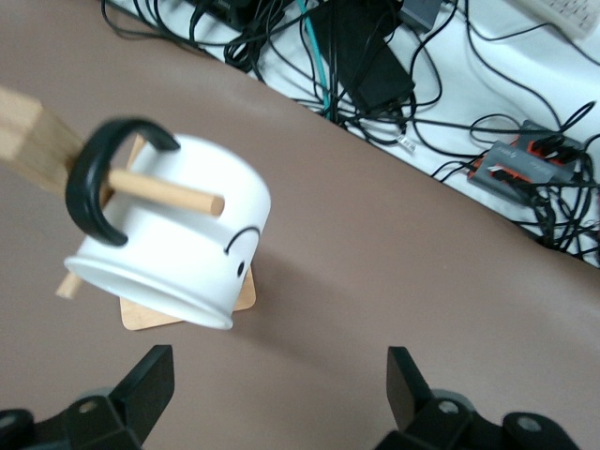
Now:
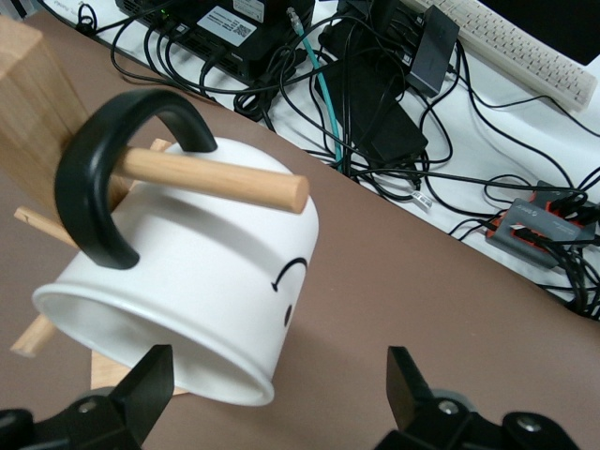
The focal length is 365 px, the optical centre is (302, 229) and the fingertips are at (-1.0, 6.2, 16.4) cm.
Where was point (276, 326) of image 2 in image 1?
[228, 279]
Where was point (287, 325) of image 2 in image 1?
[241, 276]
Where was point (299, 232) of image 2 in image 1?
[249, 207]
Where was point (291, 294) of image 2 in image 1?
[242, 255]
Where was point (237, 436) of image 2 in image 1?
[240, 350]
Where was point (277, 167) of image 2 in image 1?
[229, 159]
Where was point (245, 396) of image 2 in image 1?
[217, 323]
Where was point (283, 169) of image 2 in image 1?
[232, 162]
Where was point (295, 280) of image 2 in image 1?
[247, 244]
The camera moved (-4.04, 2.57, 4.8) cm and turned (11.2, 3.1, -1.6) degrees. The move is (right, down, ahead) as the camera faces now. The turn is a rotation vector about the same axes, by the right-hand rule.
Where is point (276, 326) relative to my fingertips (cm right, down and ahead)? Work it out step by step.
In image 1: (228, 279)
Lens distortion: small
Corrected for the turn = (228, 279) rotated by (-11.2, -3.1, 1.6) degrees = (201, 353)
Parallax in x = 201 - 276 = -75 px
Pixels from centre = 201 - 302 = -101 px
Depth = (focal length * move right - pixels from centre * move ahead) / parallax = (365 * (-4.04) - (-101) * 4.8) / (-75) = (-1474.6 - (-484.8)) / (-75) = -989.8 / (-75) = 13.2 cm
Right of the camera = (x - centre x) * depth / focal length = (276 - 302) * 13.2 / 365 = -0.9 cm
Down from the camera = (y - centre y) * depth / focal length = (326 - 229) * 13.2 / 365 = 3.5 cm
Offset = (right, down, depth) - fingertips = (-0.9, 3.5, 13.2) - (-1.0, 6.2, 16.4) = (0.1, -2.7, -3.2) cm
If I closed now, would that point be between the fingertips? no
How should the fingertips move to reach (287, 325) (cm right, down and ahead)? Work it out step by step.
In image 1: (241, 276)
Lens distortion: small
Corrected for the turn = (241, 276) rotated by (-11.2, -3.1, 1.6) degrees = (215, 350)
Parallax in x = 215 - 287 = -72 px
Pixels from centre = 215 - 302 = -87 px
Depth = (focal length * move right - pixels from centre * move ahead) / parallax = (365 * (-4.04) - (-87) * 4.8) / (-72) = (-1474.6 - (-417.6)) / (-72) = -1057 / (-72) = 14.7 cm
Right of the camera = (x - centre x) * depth / focal length = (287 - 302) * 14.7 / 365 = -0.6 cm
Down from the camera = (y - centre y) * depth / focal length = (325 - 229) * 14.7 / 365 = 3.9 cm
Offset = (right, down, depth) - fingertips = (-0.6, 3.9, 14.7) - (-1.0, 6.2, 16.4) = (0.4, -2.3, -1.7) cm
If I closed now, would that point be between the fingertips? no
